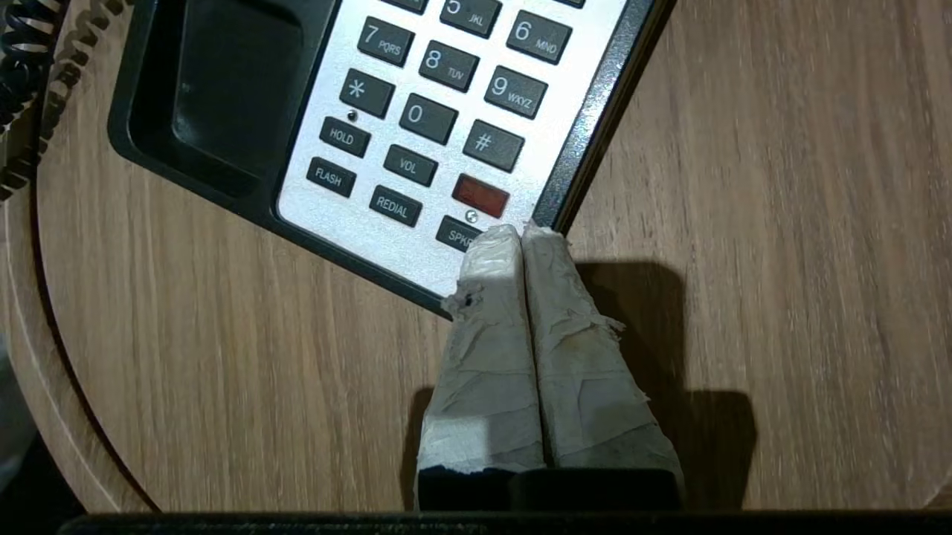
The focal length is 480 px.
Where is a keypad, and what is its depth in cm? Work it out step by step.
Position in the image: (448, 65)
Endpoints: (424, 56), (472, 75)
Size in pixels = √((472 - 424)² + (75 - 56)²) = 52 px
Real size ≈ 1.5 cm
Depth = focal length × real size / size in pixels = 480 × 1.5 / 52 = 13.8 cm
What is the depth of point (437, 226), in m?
0.140
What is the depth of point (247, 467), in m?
0.183
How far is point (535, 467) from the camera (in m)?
0.069
